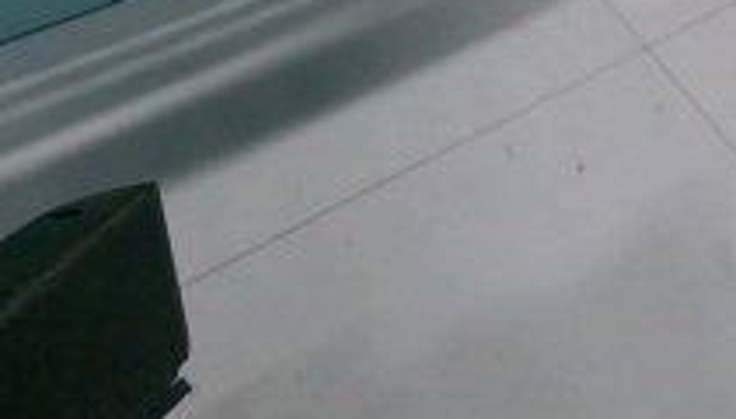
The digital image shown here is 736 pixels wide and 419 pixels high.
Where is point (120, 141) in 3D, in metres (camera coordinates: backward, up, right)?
(-0.149, 0.012, -0.044)

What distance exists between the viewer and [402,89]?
155mm

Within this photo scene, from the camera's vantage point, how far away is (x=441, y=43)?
16.0 centimetres

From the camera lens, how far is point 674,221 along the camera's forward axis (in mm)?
141

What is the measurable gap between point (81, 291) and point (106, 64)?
0.091m

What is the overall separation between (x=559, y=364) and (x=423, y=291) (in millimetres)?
27

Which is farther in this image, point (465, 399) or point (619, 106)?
point (619, 106)

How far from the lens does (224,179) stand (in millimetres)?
145

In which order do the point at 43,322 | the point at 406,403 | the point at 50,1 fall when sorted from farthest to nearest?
the point at 50,1, the point at 406,403, the point at 43,322

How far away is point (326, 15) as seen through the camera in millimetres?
163

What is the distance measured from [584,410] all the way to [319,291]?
1.99 inches

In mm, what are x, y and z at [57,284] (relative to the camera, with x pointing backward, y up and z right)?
(-72, -7, -27)

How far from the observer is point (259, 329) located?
132 mm

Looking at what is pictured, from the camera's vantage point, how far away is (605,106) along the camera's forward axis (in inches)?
6.04

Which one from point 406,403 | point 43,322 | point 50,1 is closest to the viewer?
point 43,322

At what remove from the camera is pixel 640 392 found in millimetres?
126

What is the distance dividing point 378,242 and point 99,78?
62 millimetres

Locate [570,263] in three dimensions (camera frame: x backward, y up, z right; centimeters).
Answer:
(-13.7, -1.0, 3.8)

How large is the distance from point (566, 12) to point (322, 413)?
0.100m

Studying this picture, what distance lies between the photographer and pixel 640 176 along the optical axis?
14.6 centimetres

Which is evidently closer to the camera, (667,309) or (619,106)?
(667,309)

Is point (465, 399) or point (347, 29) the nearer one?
point (465, 399)

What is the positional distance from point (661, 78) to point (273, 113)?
0.264 ft
